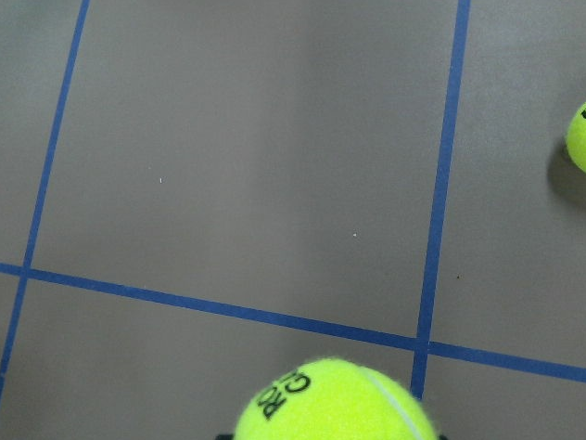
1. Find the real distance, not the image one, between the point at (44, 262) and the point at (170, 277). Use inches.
5.7 inches
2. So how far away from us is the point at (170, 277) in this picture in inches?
15.8 inches
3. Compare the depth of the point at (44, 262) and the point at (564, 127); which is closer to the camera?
The point at (564, 127)
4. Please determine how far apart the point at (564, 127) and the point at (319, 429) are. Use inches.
13.0 inches
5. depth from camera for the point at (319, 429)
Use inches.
4.5 inches
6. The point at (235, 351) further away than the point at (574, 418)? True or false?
True
